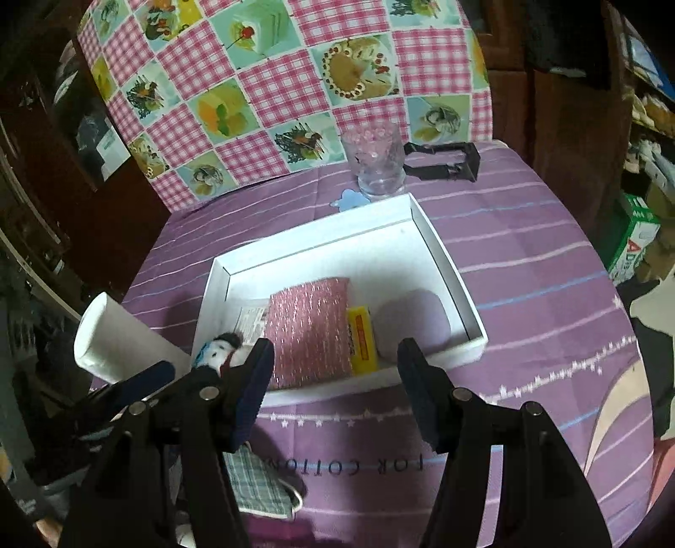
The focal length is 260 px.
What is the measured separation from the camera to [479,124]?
368mm

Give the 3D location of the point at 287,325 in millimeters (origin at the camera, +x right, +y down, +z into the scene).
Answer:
(-41, 41, 221)

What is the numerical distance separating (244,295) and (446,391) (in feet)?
0.943

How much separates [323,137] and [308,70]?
0.140 meters

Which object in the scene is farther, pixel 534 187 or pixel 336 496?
pixel 534 187

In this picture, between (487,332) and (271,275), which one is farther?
(271,275)

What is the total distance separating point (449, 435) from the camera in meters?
0.061

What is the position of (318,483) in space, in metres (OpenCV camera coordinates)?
(-0.013, 0.165, 0.160)

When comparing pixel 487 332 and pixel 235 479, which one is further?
pixel 487 332

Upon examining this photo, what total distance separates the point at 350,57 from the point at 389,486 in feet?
1.661

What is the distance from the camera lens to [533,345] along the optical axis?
0.171m

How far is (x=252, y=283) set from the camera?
0.327 metres

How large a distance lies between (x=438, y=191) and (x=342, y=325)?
24.9 cm

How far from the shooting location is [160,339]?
0.237m

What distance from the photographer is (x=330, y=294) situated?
0.750 feet

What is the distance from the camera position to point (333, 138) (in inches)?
16.98

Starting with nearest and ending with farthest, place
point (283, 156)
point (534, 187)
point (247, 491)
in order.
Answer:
point (247, 491)
point (534, 187)
point (283, 156)

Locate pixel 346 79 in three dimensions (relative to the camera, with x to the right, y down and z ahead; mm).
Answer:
(18, -313, 320)

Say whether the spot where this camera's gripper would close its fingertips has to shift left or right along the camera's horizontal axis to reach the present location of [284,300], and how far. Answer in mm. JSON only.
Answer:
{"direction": "left", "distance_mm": 49}

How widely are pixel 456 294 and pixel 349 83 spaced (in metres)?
0.354

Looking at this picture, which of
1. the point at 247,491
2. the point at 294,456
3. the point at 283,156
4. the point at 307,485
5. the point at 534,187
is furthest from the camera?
the point at 283,156

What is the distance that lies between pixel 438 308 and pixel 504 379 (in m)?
0.086

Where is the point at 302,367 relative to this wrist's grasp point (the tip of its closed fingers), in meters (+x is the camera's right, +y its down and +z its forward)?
(-0.026, 0.033, 0.064)

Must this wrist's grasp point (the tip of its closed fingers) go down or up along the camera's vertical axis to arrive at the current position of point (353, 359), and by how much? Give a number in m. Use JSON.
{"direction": "down", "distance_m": 0.029}

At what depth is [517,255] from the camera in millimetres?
229

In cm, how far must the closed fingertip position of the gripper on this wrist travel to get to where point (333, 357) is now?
6.4

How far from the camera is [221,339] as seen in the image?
24.5cm
